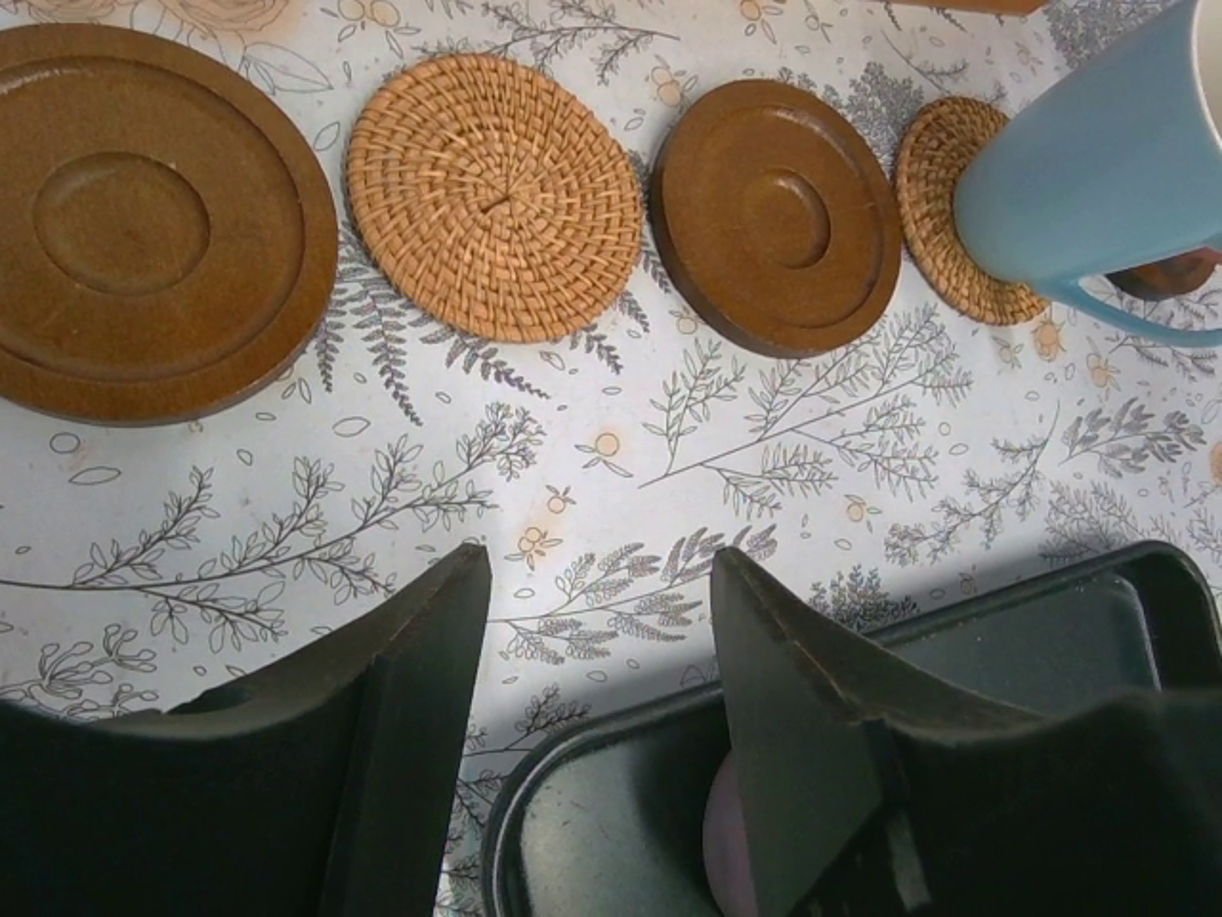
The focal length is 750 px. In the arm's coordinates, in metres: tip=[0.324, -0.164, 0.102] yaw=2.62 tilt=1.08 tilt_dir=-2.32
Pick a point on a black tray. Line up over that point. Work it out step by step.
Black tray: pixel (596, 820)
Where the gripper would land: (486, 572)
Error right in the image ≈ 0.038 m
Error up in the image ≈ -0.078 m
Image right, in the arm's axes = (cos(yaw), sin(yaw)) = (cos(2.62), sin(2.62)) = (-0.867, 0.498)
Image up, in the arm's axes = (-sin(yaw), cos(yaw)) = (-0.498, -0.867)
Move = error right * image right + error up * image up = 0.038 * (-0.867, 0.498) + (-0.078) * (-0.498, -0.867) = (0.006, 0.087) m
New position = tip + move = (0.324, -0.164) + (0.006, 0.087) = (0.330, -0.077) m
Distance to move = sqrt(0.006^2 + 0.087^2) = 0.087 m
Lined up before moving (within 0.02 m)? 0.087 >= 0.02, so no
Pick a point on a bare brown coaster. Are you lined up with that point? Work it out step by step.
Bare brown coaster: pixel (493, 195)
Where the gripper would land: (486, 572)
Error right in the image ≈ -0.004 m
Error up in the image ≈ 0.121 m
Image right, in the arm's axes = (cos(yaw), sin(yaw)) = (cos(2.62), sin(2.62)) = (-0.867, 0.498)
Image up, in the arm's axes = (-sin(yaw), cos(yaw)) = (-0.498, -0.867)
Move = error right * image right + error up * image up = -0.004 * (-0.867, 0.498) + 0.121 * (-0.498, -0.867) = (-0.057, -0.107) m
New position = tip + move = (0.324, -0.164) + (-0.057, -0.107) = (0.267, -0.271) m
Distance to move = sqrt((-0.057)^2 + (-0.107)^2) = 0.121 m
Lined up (within 0.02 m)? 0.121 >= 0.02, so no
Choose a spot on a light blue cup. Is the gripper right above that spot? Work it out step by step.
Light blue cup: pixel (1100, 182)
Where the gripper would land: (486, 572)
Error right in the image ≈ 0.193 m
Error up in the image ≈ 0.135 m
Image right, in the arm's axes = (cos(yaw), sin(yaw)) = (cos(2.62), sin(2.62)) = (-0.867, 0.498)
Image up, in the arm's axes = (-sin(yaw), cos(yaw)) = (-0.498, -0.867)
Move = error right * image right + error up * image up = 0.193 * (-0.867, 0.498) + 0.135 * (-0.498, -0.867) = (-0.235, -0.021) m
New position = tip + move = (0.324, -0.164) + (-0.235, -0.021) = (0.089, -0.185) m
Distance to move = sqrt((-0.235)^2 + (-0.021)^2) = 0.236 m
Lined up (within 0.02 m)? 0.236 >= 0.02, so no
